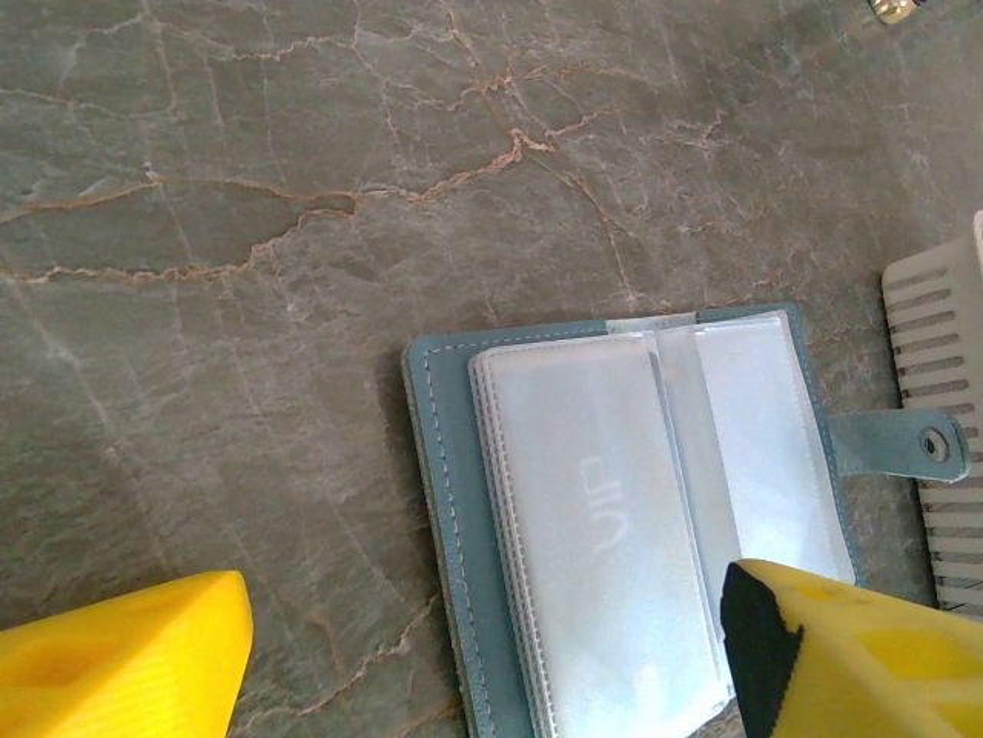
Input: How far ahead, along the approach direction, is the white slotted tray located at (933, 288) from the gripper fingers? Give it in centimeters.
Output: 17.5 centimetres
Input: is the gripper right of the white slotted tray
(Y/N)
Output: N
